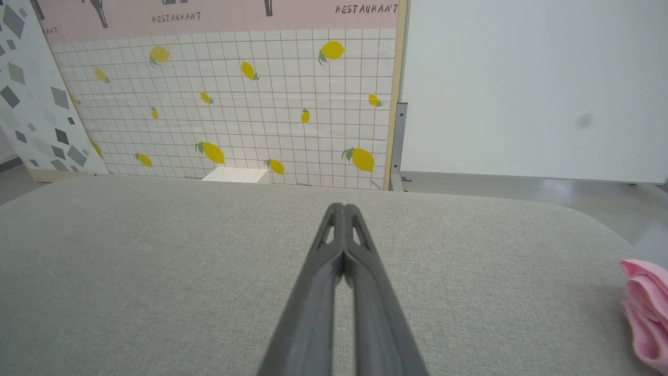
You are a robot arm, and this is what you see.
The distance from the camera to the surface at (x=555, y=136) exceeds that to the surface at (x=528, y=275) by 679 millimeters.
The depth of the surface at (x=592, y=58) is 815 millimeters.
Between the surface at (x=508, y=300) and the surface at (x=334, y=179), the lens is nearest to the surface at (x=508, y=300).
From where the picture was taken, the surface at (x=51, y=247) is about 321 millimeters away.
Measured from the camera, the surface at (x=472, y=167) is 1066 millimeters away.
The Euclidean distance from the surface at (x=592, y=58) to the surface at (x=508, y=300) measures 1042 millimeters.
